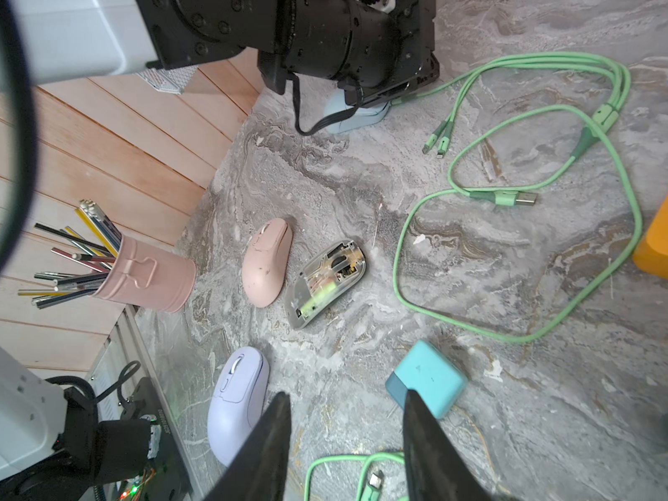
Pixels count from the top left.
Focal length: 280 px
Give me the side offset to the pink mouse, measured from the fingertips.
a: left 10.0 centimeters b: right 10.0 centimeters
a

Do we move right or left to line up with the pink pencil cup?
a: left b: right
a

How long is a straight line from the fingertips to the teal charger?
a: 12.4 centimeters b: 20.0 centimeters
a

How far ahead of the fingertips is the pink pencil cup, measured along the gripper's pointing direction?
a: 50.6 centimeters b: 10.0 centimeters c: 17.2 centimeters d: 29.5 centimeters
d

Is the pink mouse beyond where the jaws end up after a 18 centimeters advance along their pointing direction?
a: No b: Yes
b

